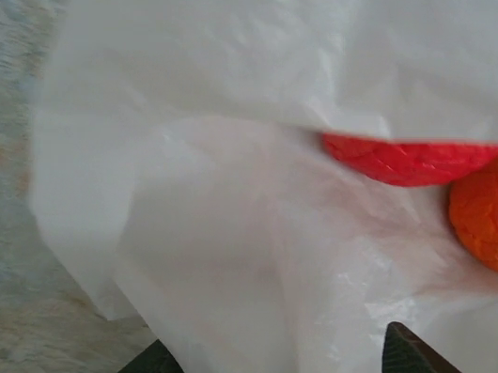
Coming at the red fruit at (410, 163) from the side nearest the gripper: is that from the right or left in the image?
left

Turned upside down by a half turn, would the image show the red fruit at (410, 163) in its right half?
no

